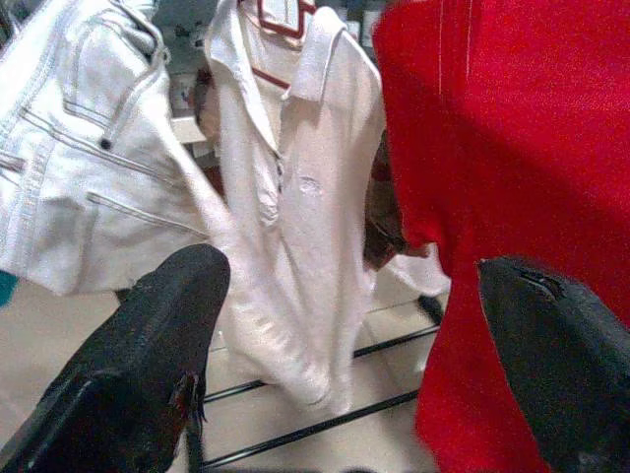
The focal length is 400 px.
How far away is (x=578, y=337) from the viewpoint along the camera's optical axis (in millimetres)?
66

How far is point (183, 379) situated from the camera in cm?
7.3

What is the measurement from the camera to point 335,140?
44.2cm

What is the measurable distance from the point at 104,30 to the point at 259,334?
29.0 centimetres

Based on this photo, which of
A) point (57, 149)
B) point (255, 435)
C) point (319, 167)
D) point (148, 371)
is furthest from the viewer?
point (255, 435)

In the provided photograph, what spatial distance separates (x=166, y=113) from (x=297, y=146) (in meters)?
0.161

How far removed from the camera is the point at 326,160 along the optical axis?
462 mm

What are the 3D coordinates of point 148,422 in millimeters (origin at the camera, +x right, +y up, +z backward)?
(-27, -29, -64)

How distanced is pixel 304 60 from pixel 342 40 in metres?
0.040

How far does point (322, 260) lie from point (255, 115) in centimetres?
21.2

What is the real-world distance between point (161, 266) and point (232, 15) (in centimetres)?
43.2

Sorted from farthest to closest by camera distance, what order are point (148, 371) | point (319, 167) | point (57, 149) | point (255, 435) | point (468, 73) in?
1. point (255, 435)
2. point (319, 167)
3. point (57, 149)
4. point (468, 73)
5. point (148, 371)

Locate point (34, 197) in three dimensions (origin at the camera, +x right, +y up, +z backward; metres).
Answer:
(-0.226, 0.035, -0.315)

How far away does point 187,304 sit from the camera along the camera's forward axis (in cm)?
7.5

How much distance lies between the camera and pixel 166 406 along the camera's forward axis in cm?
6.8

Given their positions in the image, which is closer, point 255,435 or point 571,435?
point 571,435

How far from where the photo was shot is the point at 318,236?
0.537 meters

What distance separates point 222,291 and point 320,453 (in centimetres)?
86.6

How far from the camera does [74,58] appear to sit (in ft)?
0.940

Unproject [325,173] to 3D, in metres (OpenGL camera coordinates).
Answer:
(0.007, 0.080, -0.474)

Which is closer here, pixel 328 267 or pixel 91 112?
pixel 91 112

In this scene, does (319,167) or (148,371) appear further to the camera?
(319,167)

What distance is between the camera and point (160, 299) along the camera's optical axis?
0.071 m
